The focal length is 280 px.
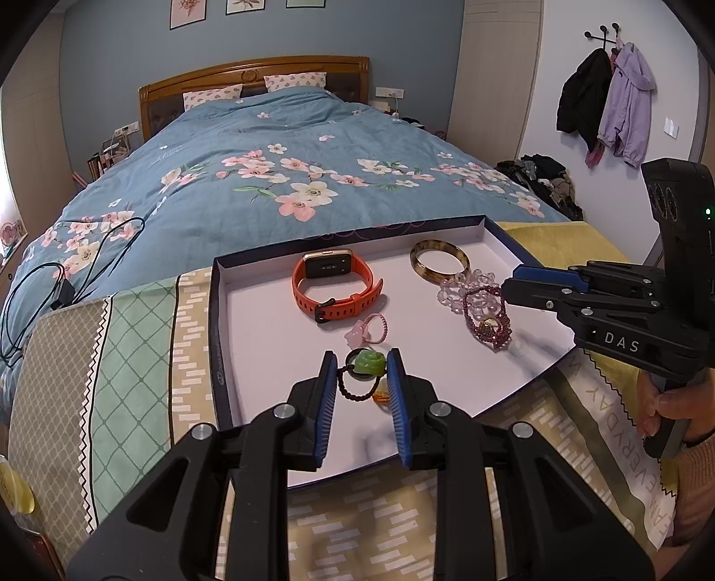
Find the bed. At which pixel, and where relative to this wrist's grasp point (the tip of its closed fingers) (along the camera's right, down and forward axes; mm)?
[268, 147], offset (-277, -459, 590)

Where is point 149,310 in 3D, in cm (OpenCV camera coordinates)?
(-19.3, 2.0, 19.7)

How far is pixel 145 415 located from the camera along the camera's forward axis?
0.131 metres

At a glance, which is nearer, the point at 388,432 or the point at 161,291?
the point at 388,432

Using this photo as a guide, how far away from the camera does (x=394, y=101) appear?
1.952 m

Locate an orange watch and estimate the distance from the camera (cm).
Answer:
[335,290], 23.3 cm

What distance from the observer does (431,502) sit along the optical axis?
0.118 metres

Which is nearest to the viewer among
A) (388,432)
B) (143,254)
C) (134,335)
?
(388,432)

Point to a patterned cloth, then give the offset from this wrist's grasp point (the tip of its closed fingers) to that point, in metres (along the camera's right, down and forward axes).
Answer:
(134,349), offset (-0.187, 0.016, 0.036)

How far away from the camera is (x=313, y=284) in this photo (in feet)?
0.775

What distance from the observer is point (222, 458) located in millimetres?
62

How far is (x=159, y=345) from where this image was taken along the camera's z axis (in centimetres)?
17.5

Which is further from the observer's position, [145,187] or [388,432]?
[145,187]

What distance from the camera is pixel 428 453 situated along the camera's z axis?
64 millimetres

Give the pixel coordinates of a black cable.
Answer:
(67, 285)

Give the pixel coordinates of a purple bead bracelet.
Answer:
(487,321)

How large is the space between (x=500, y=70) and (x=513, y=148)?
67.1 cm

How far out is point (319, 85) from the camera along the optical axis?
1.512 m

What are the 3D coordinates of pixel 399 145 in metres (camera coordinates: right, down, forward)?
(0.144, -0.532, 0.929)

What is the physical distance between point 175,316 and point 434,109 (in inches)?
104.43

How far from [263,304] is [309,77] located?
194.1cm

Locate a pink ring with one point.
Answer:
[371,330]

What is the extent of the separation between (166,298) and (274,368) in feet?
0.441
